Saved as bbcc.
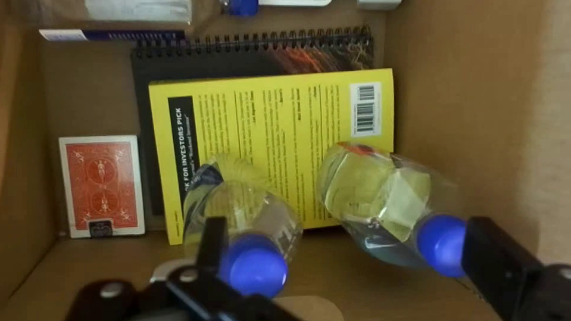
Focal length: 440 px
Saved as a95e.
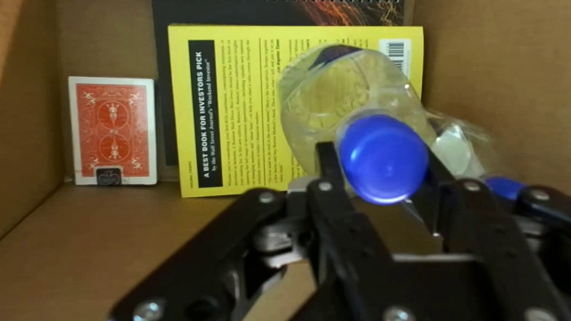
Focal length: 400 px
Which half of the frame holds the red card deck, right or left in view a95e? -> left
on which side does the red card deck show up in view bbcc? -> left
